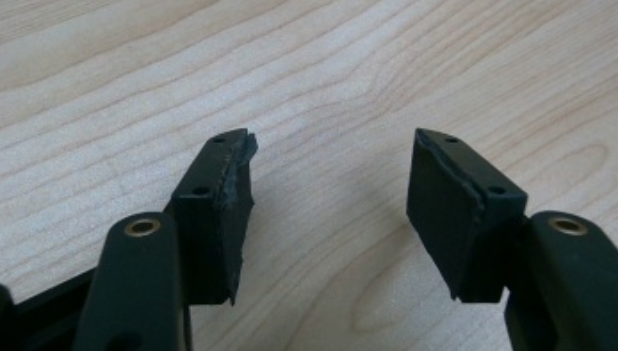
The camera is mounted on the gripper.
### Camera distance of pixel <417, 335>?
approximately 9.9 centimetres

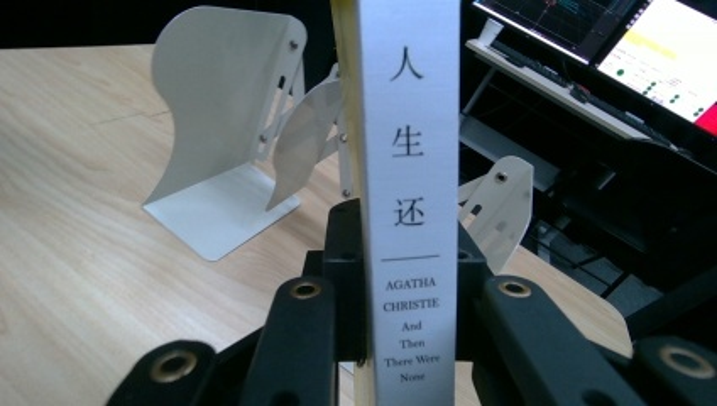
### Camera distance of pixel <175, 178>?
approximately 33.8 centimetres

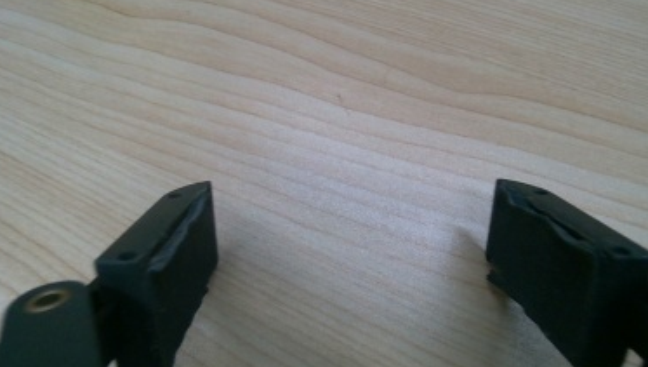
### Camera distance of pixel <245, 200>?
approximately 11.1 centimetres

